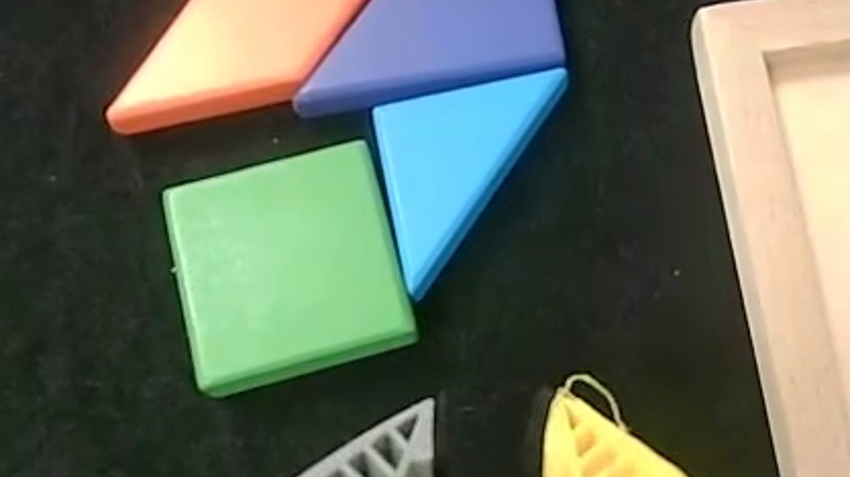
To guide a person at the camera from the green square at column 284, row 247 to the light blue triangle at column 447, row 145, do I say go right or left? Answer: right
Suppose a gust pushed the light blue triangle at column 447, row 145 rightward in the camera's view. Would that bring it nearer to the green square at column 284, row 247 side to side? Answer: no
